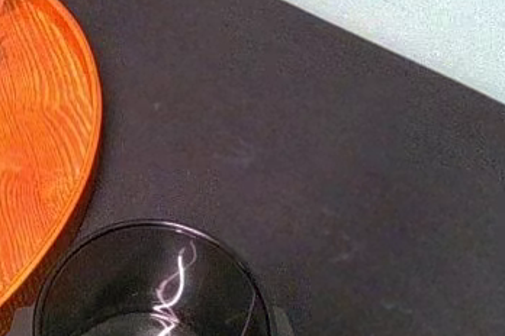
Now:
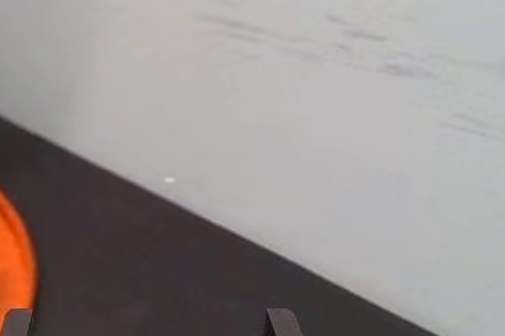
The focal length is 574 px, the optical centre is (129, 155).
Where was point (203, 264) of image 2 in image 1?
[337, 91]
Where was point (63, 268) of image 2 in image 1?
[143, 101]
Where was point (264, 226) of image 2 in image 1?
[427, 36]
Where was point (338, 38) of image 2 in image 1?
out of view
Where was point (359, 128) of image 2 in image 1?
out of view
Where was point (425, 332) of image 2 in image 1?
out of view
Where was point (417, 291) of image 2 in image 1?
out of view
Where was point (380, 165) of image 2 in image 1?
out of view
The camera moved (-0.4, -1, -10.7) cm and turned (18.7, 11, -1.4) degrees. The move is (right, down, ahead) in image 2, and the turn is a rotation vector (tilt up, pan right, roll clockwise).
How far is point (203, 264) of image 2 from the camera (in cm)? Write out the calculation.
In image 1: (337, 91)
Lens distortion: small
With the camera's turn undone = (337, 91) rotated by (-18.7, -11, 1.4) degrees = (220, 283)
Parallax in y = 283 - 264 = 19 px
Pixels from centre = 283 - 155 = 128 px
Depth = (focal length * move down - pixels from centre * move ahead) / parallax = (574 * (-1) - 128 * (-10.7)) / 19 = (-574 - (-1369.6)) / 19 = 795.6 / 19 = 41.9 cm
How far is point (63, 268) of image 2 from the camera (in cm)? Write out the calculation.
In image 1: (143, 101)
Lens distortion: small
With the camera's turn undone = (143, 101) rotated by (-18.7, -11, 1.4) degrees = (29, 291)
Parallax in x = 29 - 63 = -34 px
Pixels from centre = 29 - 129 = -100 px
Depth = (focal length * move right - pixels from centre * move ahead) / parallax = (574 * (-0.4) - (-100) * (-10.7)) / (-34) = (-229.6 - 1070) / (-34) = -1299.6 / (-34) = 38.2 cm
